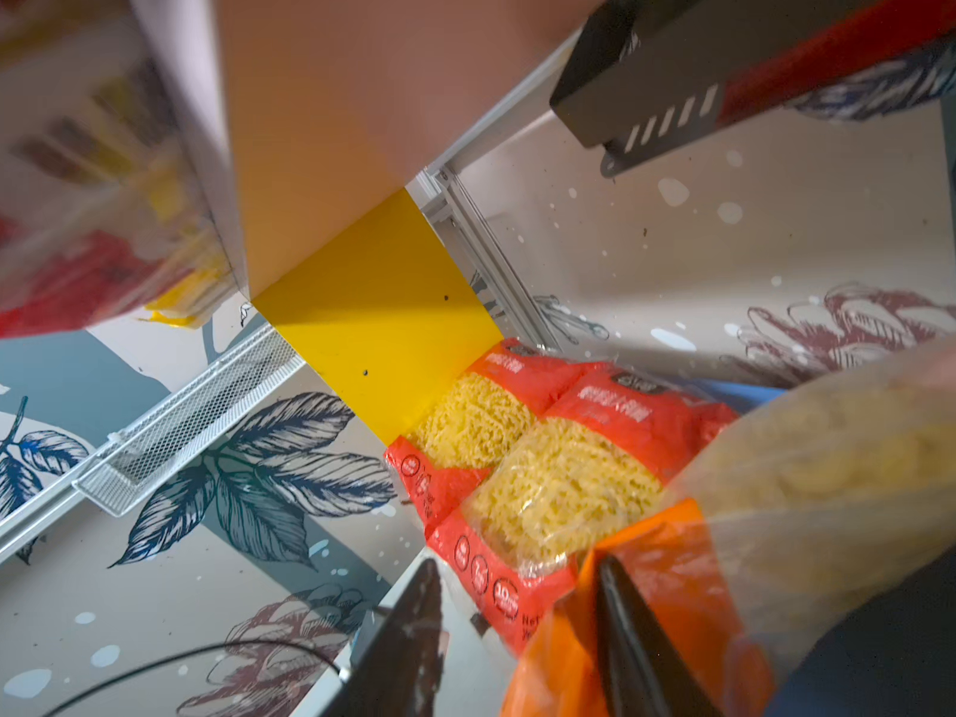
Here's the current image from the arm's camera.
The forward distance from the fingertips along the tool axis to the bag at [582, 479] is 6 inches.
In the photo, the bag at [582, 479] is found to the right of the gripper.
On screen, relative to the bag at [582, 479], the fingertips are lower.
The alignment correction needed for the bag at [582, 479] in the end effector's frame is 2 inches right and 4 inches down.
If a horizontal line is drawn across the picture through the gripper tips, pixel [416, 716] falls below it.
